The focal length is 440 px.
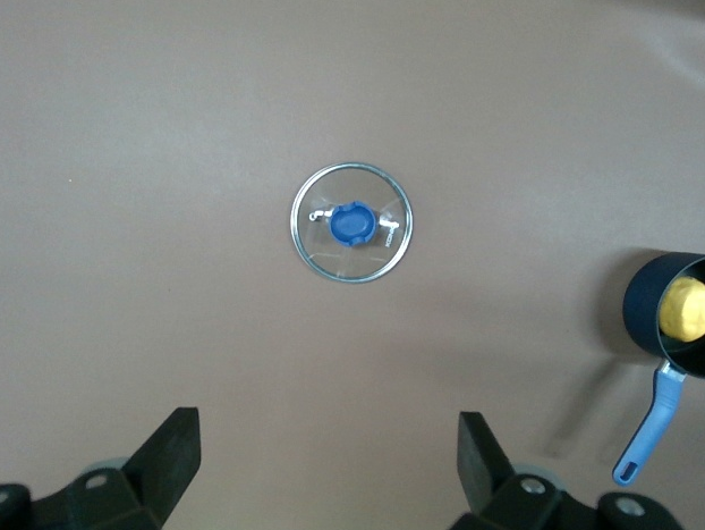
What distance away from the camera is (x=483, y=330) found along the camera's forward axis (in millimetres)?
650

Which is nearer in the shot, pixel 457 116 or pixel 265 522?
pixel 457 116

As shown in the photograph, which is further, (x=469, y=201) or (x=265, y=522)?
(x=265, y=522)

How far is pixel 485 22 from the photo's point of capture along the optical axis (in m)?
0.608

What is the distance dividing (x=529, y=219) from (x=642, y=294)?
18.4 centimetres

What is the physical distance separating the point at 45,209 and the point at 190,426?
2.060 feet

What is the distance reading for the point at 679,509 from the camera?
0.678m

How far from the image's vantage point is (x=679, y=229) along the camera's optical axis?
640 millimetres

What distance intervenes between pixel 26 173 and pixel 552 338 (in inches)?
31.34

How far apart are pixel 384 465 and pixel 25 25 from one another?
803 millimetres

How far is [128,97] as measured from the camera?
2.005 ft

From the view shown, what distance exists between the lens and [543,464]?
66.9 centimetres

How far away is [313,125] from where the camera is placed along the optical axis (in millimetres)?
619

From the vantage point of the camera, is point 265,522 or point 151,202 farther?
point 265,522

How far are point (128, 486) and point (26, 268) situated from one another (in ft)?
2.205

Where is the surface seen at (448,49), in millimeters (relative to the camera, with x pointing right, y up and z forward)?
(134, 300, 611)

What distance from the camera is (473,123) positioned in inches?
24.46

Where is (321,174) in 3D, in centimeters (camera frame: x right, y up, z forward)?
(-4.4, 12.8, 62.4)

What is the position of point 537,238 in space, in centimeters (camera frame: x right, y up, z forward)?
(27.1, 3.8, 63.8)

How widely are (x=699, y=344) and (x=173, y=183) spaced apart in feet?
2.634

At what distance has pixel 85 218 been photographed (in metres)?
0.626
